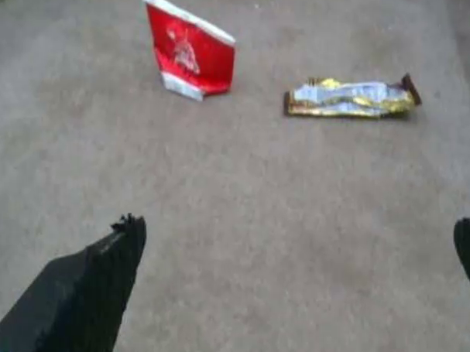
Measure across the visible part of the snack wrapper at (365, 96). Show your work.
Physical size ≈ 20.4 cm
Edge pixels: (284, 101), (419, 94)
Size in the image = √((419 − 284)² + (101 − 94)²) = 135 px
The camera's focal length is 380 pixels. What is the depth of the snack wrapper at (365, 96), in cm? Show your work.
Depth = focal length × physical size ÷ size in the image = 380 × 20.4 ÷ 135 = 57.4 cm
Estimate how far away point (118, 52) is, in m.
0.68
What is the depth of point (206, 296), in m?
0.38
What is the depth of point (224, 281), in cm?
38.8
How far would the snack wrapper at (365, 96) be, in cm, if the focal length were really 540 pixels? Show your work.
Depth = focal length × physical size ÷ size in the image = 540 × 20.4 ÷ 135 = 81.6 cm
